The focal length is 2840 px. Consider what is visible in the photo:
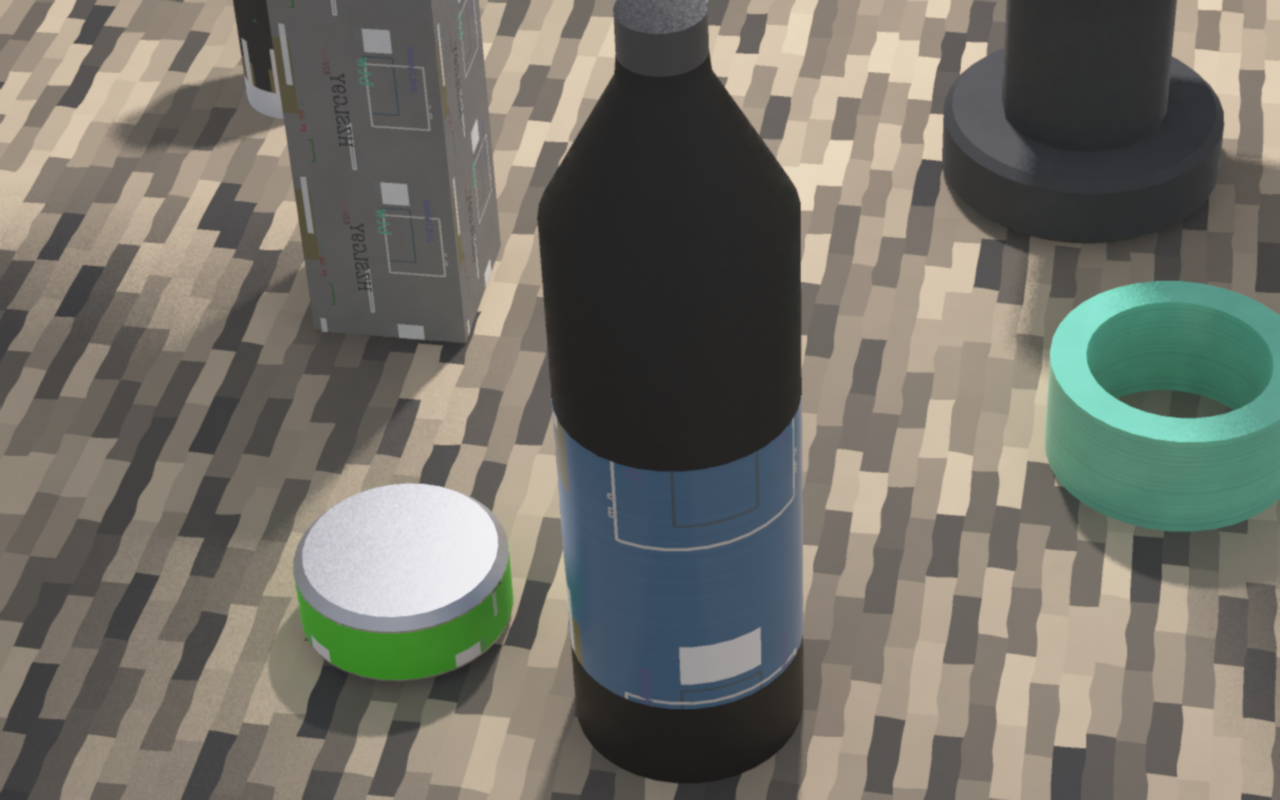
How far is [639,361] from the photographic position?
93.1 cm

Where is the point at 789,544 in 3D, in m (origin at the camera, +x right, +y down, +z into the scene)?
(0.053, 0.052, 1.012)

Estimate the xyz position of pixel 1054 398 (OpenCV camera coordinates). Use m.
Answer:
(0.170, -0.001, 1.165)

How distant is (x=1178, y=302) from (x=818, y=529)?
0.597 feet

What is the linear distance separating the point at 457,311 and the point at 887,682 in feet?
0.92

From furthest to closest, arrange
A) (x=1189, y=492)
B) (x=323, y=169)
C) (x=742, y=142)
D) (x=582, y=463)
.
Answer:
(x=323, y=169) > (x=1189, y=492) > (x=582, y=463) > (x=742, y=142)

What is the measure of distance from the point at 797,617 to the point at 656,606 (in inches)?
2.64

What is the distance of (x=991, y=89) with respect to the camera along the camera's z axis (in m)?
1.34

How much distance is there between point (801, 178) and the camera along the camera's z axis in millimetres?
1355

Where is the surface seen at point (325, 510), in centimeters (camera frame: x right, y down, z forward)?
(-13.2, 4.6, 118.6)

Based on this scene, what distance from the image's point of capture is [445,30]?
3.877ft

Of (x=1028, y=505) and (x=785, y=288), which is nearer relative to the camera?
(x=785, y=288)

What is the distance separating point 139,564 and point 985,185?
426 millimetres

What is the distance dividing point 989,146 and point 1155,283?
13.8 cm

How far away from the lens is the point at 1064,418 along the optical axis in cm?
115.8

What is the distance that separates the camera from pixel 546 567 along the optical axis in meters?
1.15

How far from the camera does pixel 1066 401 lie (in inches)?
45.35

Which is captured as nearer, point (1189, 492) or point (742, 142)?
point (742, 142)

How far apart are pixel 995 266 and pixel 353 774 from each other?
16.00 inches

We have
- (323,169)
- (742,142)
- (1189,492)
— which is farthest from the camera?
(323,169)

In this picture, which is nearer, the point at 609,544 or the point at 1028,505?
the point at 609,544

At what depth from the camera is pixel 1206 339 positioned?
3.938ft

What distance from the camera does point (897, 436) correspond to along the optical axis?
1207 mm
